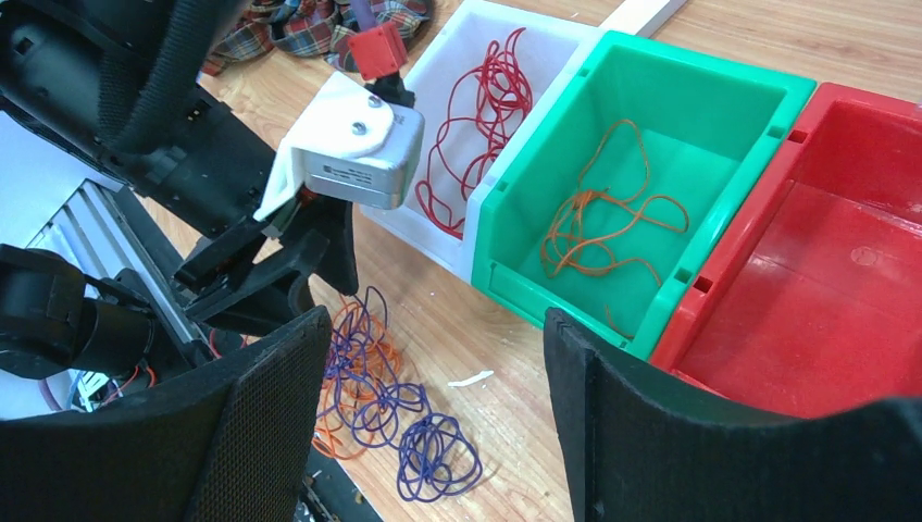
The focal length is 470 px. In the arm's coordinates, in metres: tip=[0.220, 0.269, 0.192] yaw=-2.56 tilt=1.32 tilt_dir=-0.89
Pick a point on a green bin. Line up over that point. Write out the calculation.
Green bin: at (712, 108)
Spot straight below the gripper: (547, 398)
Gap right in the image ≈ 0.122 m
Gap up in the image ≈ 0.155 m
Image right, in the arm's axes = (cos(yaw), sin(yaw)) = (cos(-2.56), sin(-2.56)) = (-0.836, -0.549)
Image up, in the arm's axes = (-sin(yaw), cos(yaw)) = (0.549, -0.836)
Move = gap right × image right + gap up × image up = 0.122 × (-0.836, -0.549) + 0.155 × (0.549, -0.836) = (-0.017, -0.197) m
Target = tip + move = (0.220, 0.269) + (-0.017, -0.197) = (0.203, 0.072) m
Distance to move = √((-0.017)² + (-0.197)²) = 0.198 m
Lined up before moving (within 0.02 m)? 0.198 ≥ 0.02, so no
